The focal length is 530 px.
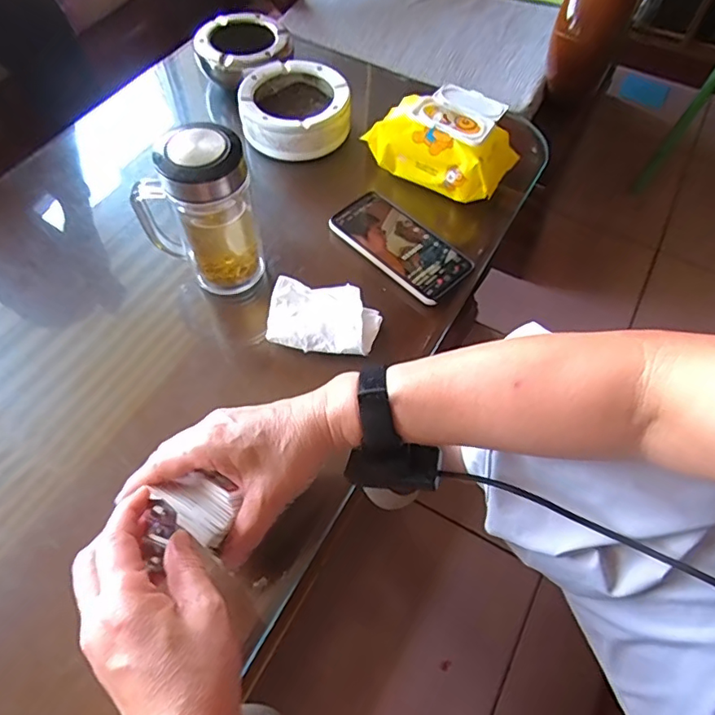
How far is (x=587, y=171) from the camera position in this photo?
1.270 metres

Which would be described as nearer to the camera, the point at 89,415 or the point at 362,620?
the point at 89,415

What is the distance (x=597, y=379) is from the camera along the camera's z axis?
1.031 feet

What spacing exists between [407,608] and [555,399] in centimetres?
86.2

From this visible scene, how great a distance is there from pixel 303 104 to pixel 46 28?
0.504m

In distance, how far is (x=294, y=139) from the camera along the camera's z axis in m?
0.659

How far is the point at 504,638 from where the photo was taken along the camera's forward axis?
3.381 feet

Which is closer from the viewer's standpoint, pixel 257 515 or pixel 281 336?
pixel 257 515

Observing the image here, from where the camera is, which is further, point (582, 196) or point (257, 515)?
point (582, 196)

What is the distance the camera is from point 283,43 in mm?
737

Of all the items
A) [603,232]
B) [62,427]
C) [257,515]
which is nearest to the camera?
[257,515]

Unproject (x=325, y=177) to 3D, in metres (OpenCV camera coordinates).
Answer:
(-0.043, -0.240, 0.709)

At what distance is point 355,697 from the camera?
97.8cm

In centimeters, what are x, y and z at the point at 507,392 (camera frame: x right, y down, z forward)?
(9.4, 2.2, 33.4)

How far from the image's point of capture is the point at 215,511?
364mm

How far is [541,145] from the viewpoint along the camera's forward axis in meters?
0.713

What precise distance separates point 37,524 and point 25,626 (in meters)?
0.078

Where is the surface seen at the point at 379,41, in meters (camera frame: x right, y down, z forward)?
(0.041, -0.604, 1.015)

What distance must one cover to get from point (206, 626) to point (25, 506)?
26.6 centimetres

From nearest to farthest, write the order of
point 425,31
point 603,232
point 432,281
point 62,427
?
point 62,427, point 432,281, point 425,31, point 603,232

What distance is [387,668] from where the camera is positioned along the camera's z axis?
3.311 ft

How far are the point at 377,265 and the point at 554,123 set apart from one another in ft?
2.040

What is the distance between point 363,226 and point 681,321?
936 mm
